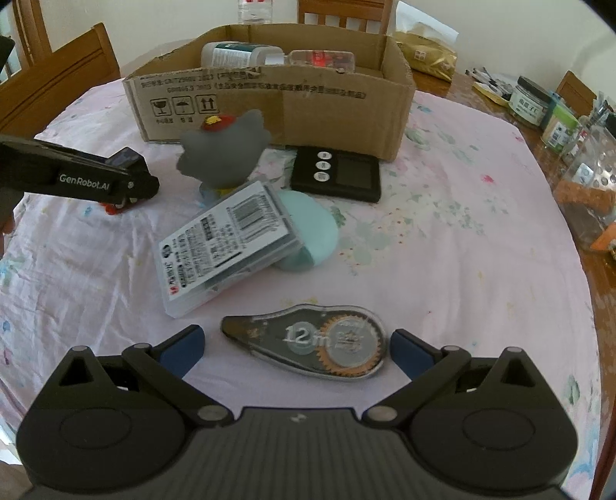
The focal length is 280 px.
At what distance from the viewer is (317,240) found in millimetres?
163

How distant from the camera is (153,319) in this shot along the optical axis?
154 mm

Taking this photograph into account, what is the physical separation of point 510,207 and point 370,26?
44.40 inches

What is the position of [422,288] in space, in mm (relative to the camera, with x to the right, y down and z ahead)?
(78, 16, 168)

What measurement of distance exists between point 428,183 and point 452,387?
0.197 m

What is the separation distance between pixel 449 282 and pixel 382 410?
0.141 meters

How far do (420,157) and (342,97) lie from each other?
0.103 meters

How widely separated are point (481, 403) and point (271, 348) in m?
0.104

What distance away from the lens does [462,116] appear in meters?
0.306

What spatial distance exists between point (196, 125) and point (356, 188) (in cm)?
15.3

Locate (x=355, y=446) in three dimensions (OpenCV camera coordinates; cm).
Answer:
(1.1, 3.5, 4.5)

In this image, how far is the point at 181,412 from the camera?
0.182 feet

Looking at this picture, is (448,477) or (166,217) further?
(166,217)

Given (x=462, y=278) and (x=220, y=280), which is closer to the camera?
(x=220, y=280)

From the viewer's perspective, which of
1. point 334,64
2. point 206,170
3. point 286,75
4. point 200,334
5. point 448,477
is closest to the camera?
point 448,477

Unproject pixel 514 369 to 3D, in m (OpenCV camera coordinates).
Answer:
(0.069, 0.034, 0.067)

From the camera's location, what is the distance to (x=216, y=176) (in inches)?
6.38

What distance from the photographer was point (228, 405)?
130mm

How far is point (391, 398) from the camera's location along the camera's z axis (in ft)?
0.202

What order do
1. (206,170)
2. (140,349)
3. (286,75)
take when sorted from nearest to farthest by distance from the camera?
(140,349), (206,170), (286,75)

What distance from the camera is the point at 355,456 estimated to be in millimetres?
43

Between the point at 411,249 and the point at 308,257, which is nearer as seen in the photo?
the point at 308,257

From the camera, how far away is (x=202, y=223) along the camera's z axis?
0.544 ft
